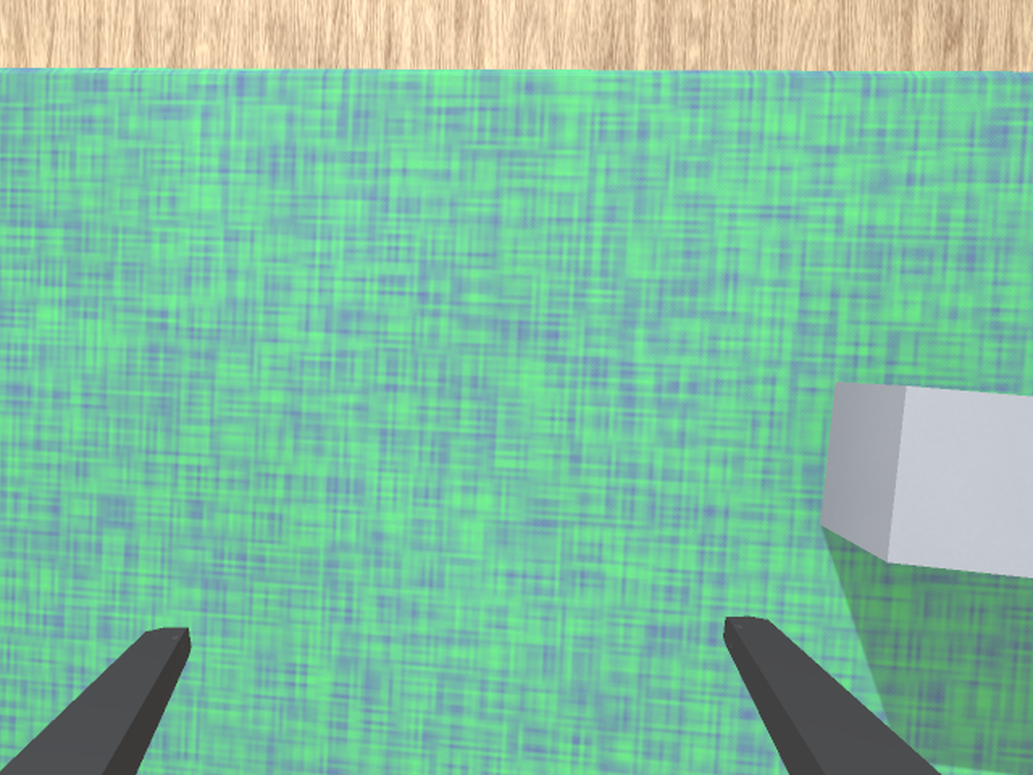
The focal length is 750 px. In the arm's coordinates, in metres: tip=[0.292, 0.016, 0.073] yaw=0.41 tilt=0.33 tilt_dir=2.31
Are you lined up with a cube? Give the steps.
Cube: pixel (961, 478)
Going straight down, the gripper lands at: (476, 569)
Offset right in the image ≈ 0.077 m
Offset up in the image ≈ 0.022 m
Image right, in the arm's axes = (cos(yaw), sin(yaw)) = (cos(0.41), sin(0.41)) = (0.917, 0.399)
Image up, in the arm's axes = (-sin(yaw), cos(yaw)) = (-0.399, 0.917)
Move = offset right * image right + offset up * image up = 0.077 * (0.917, 0.399) + 0.022 * (-0.399, 0.917) = (0.062, 0.051) m
New position = tip + move = (0.292, 0.016) + (0.062, 0.051) = (0.354, 0.067) m
Length of the move = sqrt(0.062^2 + 0.051^2) = 0.080 m
Lined up (within 0.02 m)? 0.080 >= 0.02, so no
